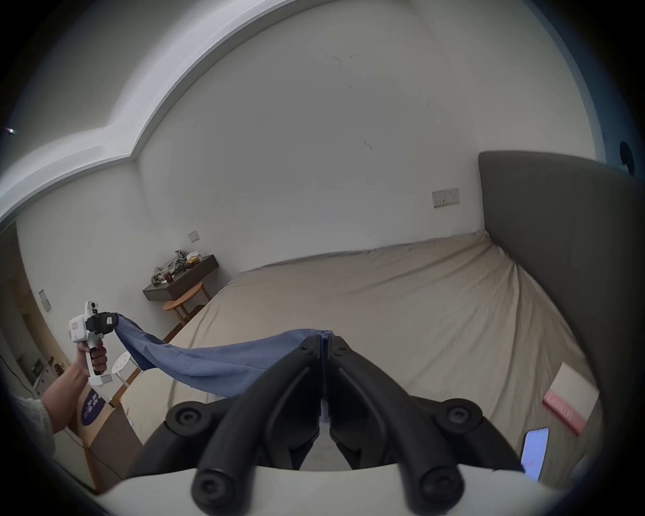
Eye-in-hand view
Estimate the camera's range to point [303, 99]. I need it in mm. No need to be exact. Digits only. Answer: 913
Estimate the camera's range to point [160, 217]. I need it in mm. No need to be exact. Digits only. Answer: 1751
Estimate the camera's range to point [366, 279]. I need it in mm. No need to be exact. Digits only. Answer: 946
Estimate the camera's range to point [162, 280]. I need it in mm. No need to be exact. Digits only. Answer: 1487
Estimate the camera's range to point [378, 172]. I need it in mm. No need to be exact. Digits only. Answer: 1023
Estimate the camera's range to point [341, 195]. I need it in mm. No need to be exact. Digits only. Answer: 1152
